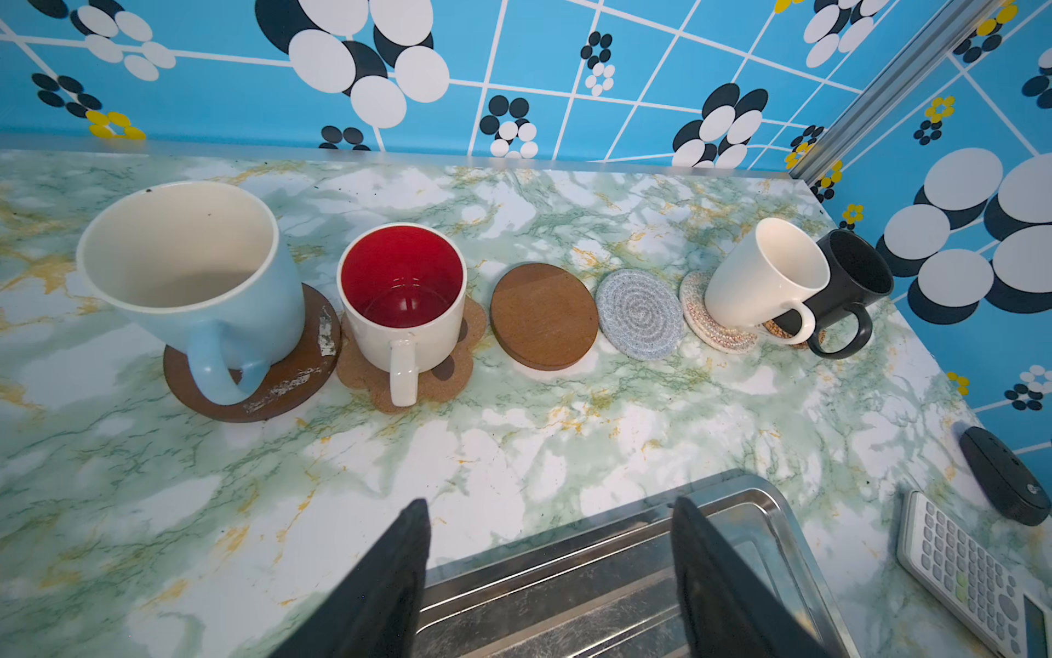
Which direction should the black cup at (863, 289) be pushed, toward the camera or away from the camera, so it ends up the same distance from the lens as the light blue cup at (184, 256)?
toward the camera
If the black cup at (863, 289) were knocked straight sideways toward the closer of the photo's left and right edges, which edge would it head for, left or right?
right
